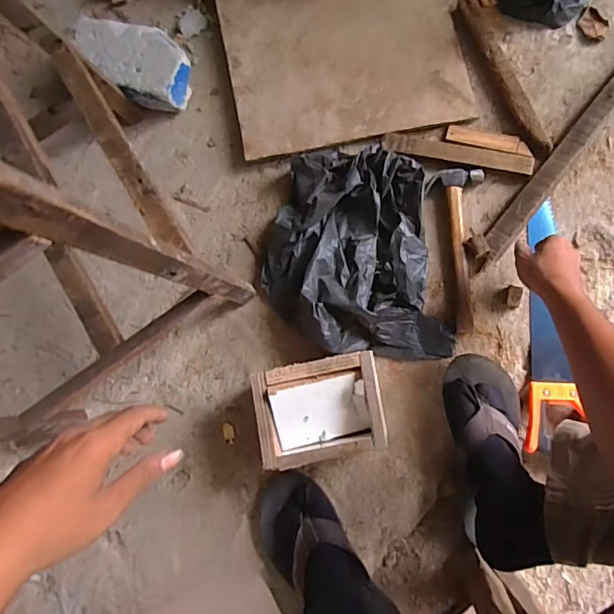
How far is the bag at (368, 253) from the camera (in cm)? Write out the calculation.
Opposite edges: (375, 145), (376, 355)
Physical size ≈ 31.3 cm
Apparent size = √((376 - 375)² + (355 - 145)²) = 210 px
Focal length ≈ 460 px
Distance from the camera = focal length × physical size / apparent size = 460 × 31.3 / 210 = 68.6 cm
